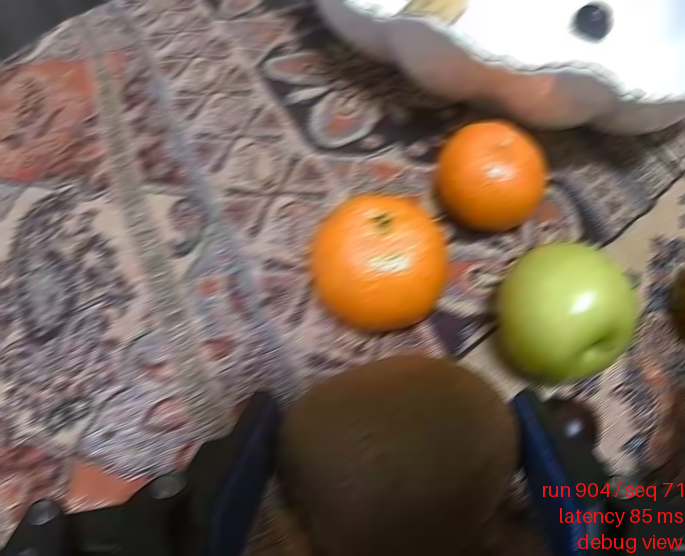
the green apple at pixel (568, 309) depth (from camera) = 0.123 m
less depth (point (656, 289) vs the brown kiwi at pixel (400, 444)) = The brown kiwi at pixel (400, 444)
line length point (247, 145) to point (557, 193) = 0.149 m
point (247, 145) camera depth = 0.205 m
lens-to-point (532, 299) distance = 0.128 m
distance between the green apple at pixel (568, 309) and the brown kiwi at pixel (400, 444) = 0.069 m
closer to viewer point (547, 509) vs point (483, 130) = Point (547, 509)
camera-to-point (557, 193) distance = 0.196 m
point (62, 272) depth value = 0.167 m
